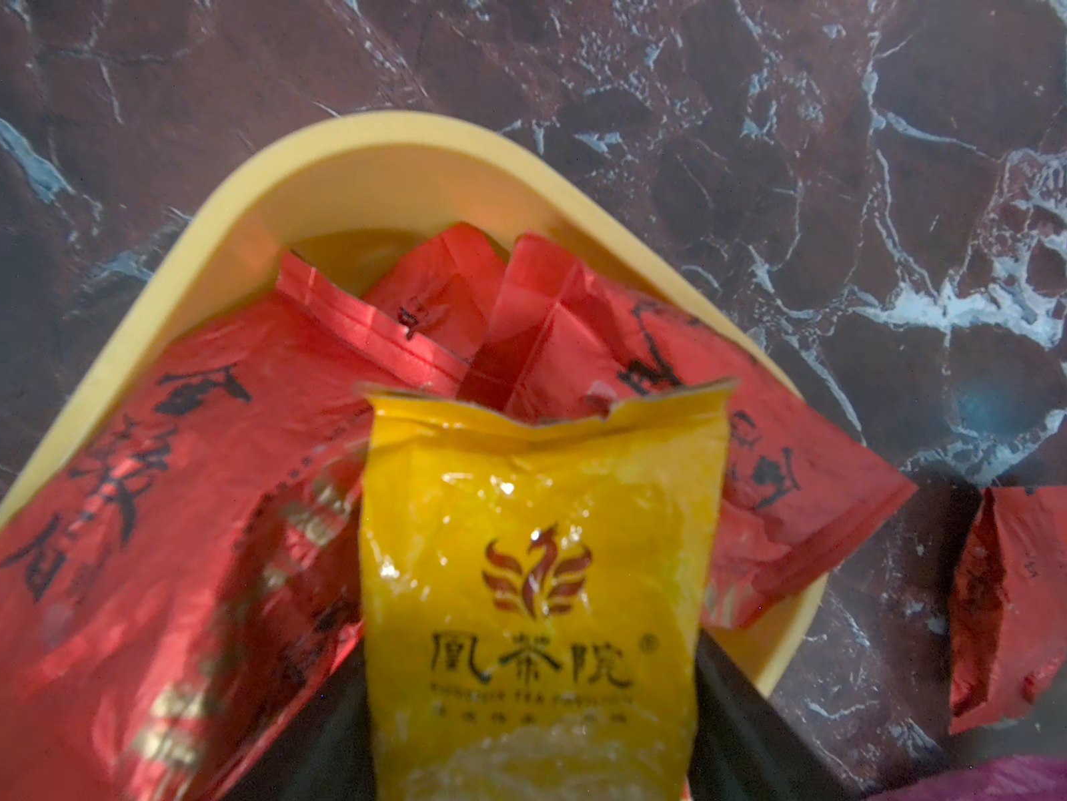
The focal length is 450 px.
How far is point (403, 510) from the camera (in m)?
0.064
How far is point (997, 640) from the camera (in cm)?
18.4
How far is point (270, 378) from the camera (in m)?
0.088
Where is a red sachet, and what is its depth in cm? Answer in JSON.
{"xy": [1018, 579], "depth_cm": 18.3}
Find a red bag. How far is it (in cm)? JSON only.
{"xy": [129, 624], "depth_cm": 7.2}
